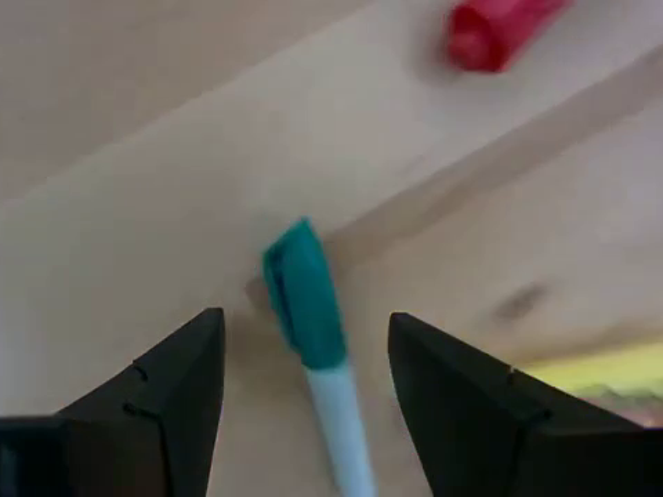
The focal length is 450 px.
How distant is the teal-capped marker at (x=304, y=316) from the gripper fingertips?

0.006 metres

